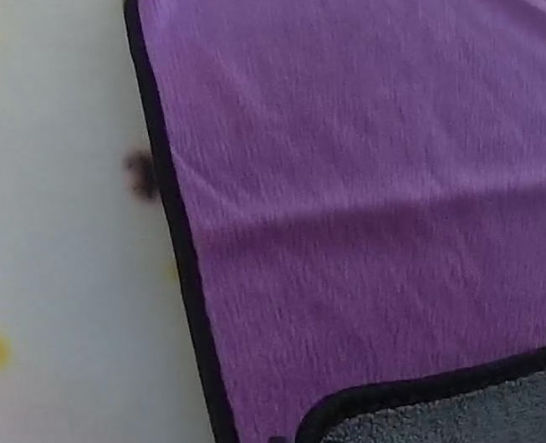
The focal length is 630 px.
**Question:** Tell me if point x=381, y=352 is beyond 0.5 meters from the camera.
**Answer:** No.

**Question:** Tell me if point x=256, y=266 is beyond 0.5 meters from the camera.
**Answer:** No.

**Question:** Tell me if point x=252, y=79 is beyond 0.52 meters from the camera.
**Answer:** No.

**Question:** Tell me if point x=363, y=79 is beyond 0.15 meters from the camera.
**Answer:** Yes.

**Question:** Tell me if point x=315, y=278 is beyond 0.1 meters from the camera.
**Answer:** Yes.

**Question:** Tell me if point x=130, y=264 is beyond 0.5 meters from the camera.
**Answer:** No.

